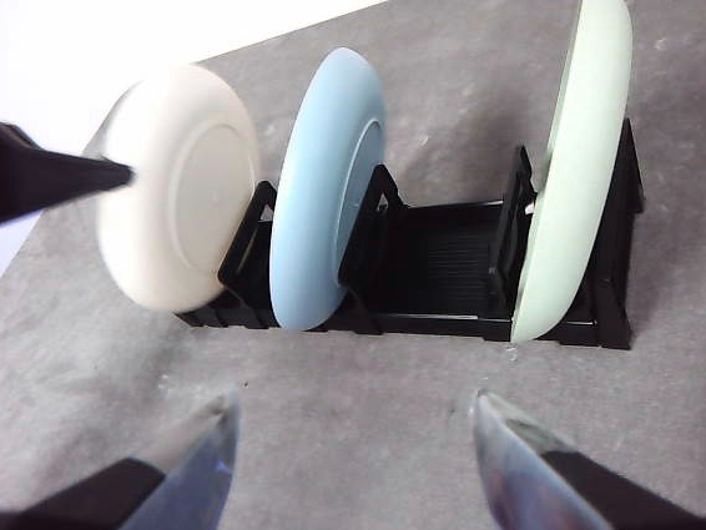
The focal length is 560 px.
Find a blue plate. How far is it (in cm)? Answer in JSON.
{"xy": [336, 150], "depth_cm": 32.0}
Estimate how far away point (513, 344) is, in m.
0.384
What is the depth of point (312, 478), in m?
0.403
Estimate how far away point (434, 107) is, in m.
0.555
